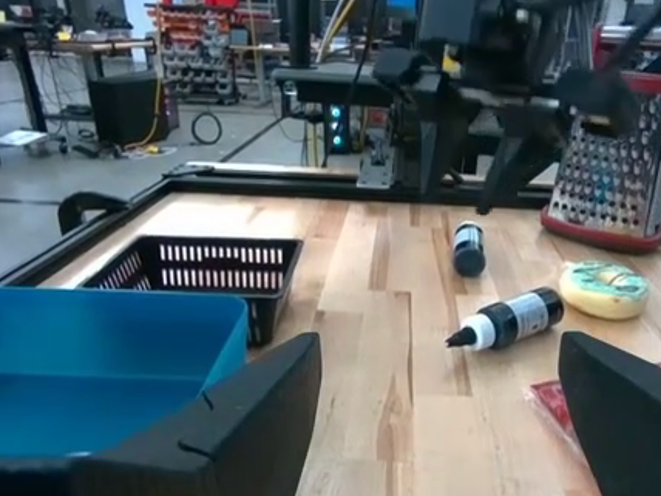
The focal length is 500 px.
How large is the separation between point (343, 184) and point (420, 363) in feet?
1.437

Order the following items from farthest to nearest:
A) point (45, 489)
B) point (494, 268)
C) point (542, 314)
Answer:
point (494, 268) → point (542, 314) → point (45, 489)

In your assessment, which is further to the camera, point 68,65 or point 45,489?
point 68,65

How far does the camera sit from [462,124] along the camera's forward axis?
372mm

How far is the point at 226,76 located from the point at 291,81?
4314mm

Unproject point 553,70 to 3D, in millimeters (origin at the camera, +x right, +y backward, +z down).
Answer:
(152, -325, -121)

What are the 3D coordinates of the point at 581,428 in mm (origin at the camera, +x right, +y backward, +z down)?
(48, -89, 35)

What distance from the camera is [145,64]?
5.087 m

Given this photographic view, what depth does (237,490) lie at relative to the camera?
6.5 cm

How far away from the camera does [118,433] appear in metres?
0.327

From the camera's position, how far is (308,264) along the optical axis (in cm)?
55.6

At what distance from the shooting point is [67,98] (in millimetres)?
4933

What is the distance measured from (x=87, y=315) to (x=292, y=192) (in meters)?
0.446

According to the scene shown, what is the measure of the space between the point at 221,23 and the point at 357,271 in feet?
16.379

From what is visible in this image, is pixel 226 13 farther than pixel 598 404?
Yes

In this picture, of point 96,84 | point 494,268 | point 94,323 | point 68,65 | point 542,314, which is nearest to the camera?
point 94,323

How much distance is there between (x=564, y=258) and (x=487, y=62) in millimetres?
320

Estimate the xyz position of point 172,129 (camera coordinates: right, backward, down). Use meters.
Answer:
(-1.484, -5.045, -1.132)

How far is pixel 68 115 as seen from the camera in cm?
475.8

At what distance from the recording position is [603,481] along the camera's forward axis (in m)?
0.082

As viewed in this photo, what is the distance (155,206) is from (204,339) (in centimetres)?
41.6

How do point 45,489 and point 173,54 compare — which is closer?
point 45,489

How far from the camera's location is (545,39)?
31.2 centimetres
